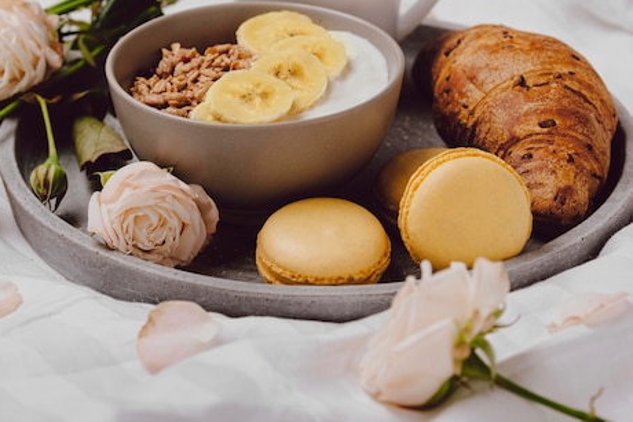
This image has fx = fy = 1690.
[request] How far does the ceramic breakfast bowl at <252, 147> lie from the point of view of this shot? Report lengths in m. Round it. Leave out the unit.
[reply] 0.67
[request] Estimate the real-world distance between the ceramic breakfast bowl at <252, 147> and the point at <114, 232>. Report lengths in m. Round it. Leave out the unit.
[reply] 0.07
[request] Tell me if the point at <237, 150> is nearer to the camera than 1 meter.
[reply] yes
